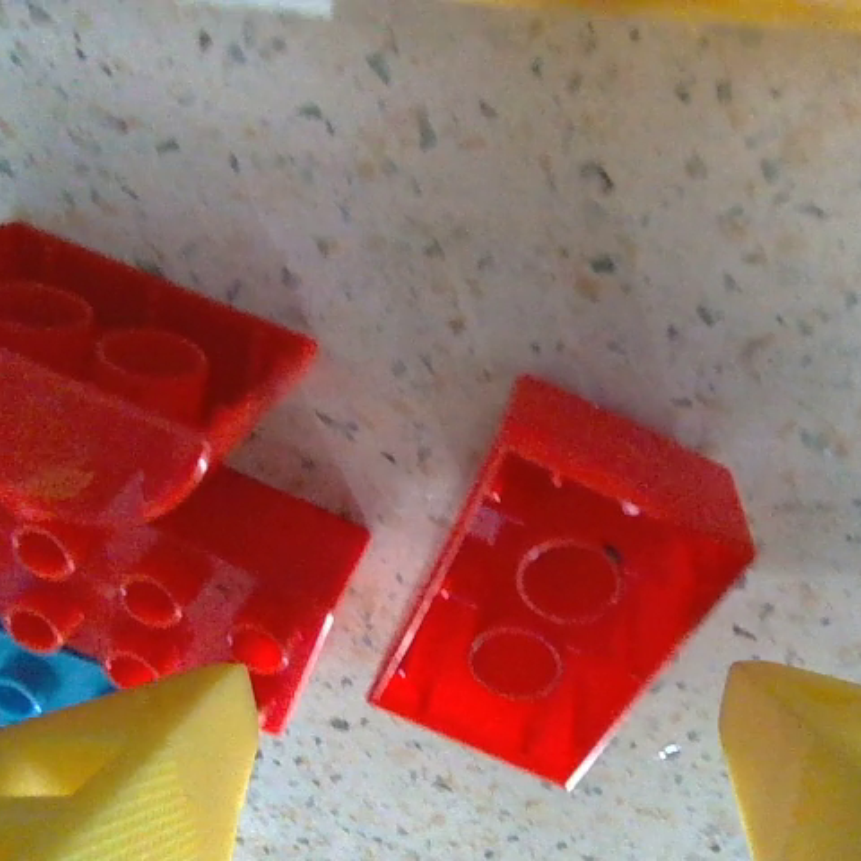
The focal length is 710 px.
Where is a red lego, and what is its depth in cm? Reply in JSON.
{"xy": [600, 539], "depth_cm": 8.4}
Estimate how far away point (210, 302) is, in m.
0.100
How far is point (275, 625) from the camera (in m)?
0.097
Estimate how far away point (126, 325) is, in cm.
9.5
